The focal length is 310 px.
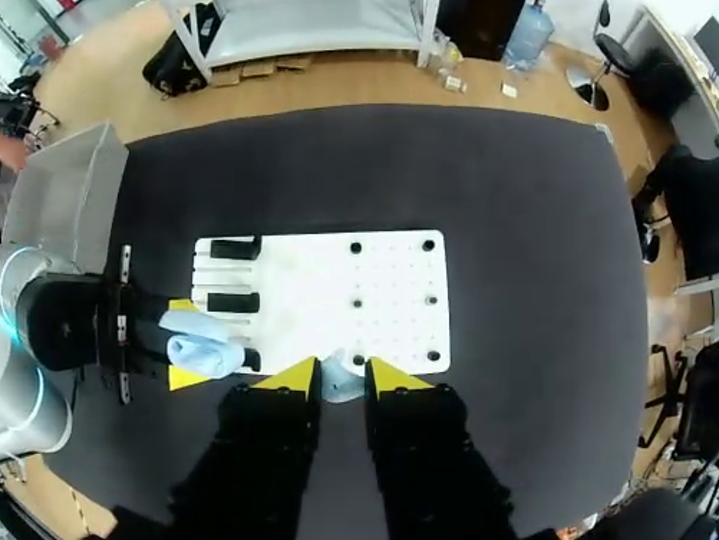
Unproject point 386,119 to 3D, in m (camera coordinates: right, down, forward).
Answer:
(0.037, -0.199, 0.368)

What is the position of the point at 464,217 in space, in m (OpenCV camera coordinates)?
(0.125, -0.061, 0.345)

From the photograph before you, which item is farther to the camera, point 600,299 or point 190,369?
point 600,299

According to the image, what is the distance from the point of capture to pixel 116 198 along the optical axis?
357 millimetres

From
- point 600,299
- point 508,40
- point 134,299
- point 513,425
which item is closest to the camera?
point 134,299

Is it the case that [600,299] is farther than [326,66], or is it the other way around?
[326,66]

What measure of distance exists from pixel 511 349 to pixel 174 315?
0.338 m

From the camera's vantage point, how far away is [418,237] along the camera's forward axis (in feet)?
1.102

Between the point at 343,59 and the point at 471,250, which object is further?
the point at 343,59

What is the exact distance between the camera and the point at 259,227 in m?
0.344

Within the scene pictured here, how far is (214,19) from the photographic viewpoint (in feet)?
3.760

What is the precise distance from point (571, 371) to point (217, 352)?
0.399m

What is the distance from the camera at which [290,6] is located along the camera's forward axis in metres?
1.166

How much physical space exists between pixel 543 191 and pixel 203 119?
1.486 meters

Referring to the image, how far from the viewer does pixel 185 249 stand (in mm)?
341

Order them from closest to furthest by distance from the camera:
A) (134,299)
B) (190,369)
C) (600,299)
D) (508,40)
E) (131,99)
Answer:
(190,369)
(134,299)
(600,299)
(508,40)
(131,99)

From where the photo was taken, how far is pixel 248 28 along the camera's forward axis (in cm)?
114.9

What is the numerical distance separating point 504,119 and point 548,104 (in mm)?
1329

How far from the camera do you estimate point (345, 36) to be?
111.4 centimetres

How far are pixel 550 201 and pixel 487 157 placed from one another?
0.355 feet

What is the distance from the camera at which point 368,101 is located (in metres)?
1.211

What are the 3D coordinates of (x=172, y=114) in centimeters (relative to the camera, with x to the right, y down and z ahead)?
(-99.9, -82.1, 124.2)

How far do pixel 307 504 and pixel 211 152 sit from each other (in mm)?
481
